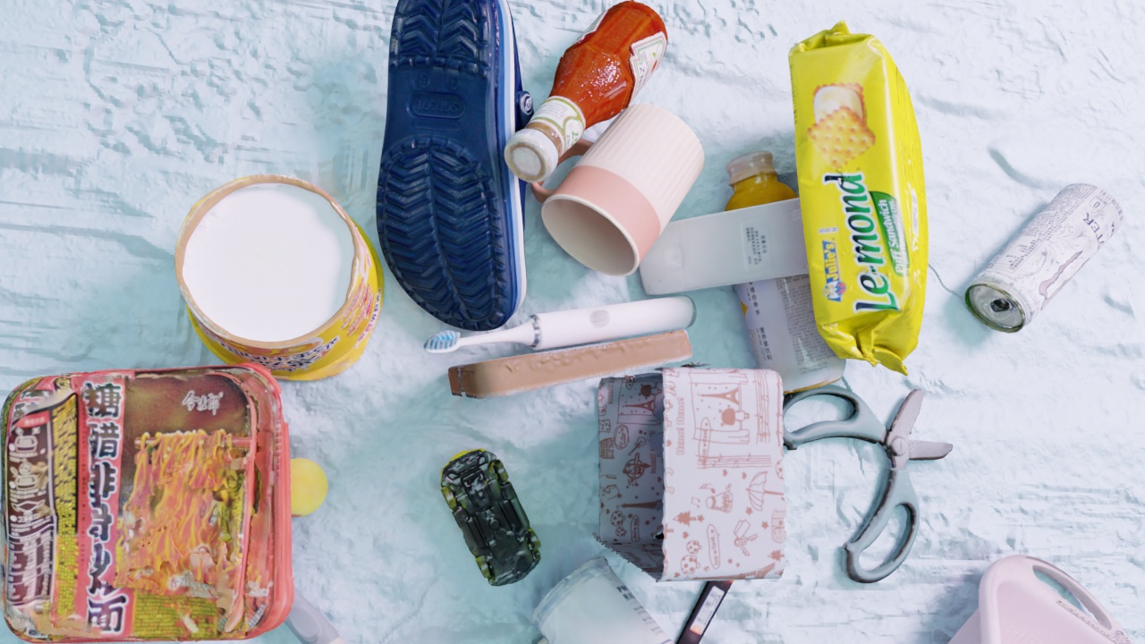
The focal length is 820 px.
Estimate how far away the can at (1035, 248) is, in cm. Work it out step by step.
Endpoints: (1107, 192), (981, 321)
Real span: about 15.7 cm
Apparent span = sqrt((1107 - 981)^2 + (321 - 192)^2) = 180 px
Depth = focal length * real span / apparent span = 820 * 15.7 / 180 = 71.5 cm
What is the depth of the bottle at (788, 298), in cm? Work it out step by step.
Endpoints: (740, 156), (807, 390)
Real span: about 19.3 cm
Apparent span = sqrt((807 - 740)^2 + (390 - 156)^2) = 243 px
Depth = focal length * real span / apparent span = 820 * 19.3 / 243 = 65.1 cm
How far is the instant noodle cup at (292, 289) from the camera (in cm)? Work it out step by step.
Endpoints: (175, 277), (383, 277)
Real span: about 13.8 cm
Apparent span = 383 - 175 = 208 px
Depth = focal length * real span / apparent span = 820 * 13.8 / 208 = 54.4 cm
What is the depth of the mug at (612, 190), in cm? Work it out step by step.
Endpoints: (685, 122), (570, 256)
Real span: about 13.3 cm
Apparent span = sqrt((685 - 570)^2 + (256 - 122)^2) = 177 px
Depth = focal length * real span / apparent span = 820 * 13.3 / 177 = 61.6 cm
